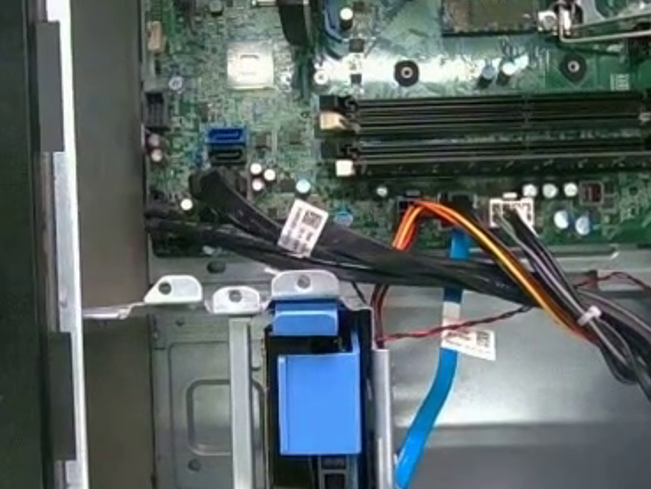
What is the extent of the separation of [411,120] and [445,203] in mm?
47

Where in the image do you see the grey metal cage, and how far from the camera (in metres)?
(209, 435), 0.331 metres

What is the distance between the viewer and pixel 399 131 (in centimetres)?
31.7

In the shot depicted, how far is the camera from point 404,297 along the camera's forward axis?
33.6 centimetres

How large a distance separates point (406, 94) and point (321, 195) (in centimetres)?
6.0

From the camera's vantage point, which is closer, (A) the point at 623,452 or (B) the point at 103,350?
(B) the point at 103,350

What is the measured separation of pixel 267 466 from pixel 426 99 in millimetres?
195

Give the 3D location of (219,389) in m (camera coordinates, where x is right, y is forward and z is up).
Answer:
(-0.051, 0.333, -0.070)

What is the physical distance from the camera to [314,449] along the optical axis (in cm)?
17.8

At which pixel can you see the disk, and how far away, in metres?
(334, 481), 0.183 metres

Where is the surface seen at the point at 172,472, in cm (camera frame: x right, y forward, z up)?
(-7.4, 33.0, -11.0)

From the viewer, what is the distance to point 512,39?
0.327 meters

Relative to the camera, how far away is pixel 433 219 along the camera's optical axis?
318mm

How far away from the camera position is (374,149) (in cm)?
31.6

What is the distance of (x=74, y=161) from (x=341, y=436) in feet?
0.318

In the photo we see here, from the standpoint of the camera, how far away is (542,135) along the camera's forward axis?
32.1 cm

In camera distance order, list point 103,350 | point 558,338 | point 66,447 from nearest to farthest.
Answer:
1. point 66,447
2. point 103,350
3. point 558,338

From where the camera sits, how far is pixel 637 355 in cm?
26.1

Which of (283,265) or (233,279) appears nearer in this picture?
(283,265)
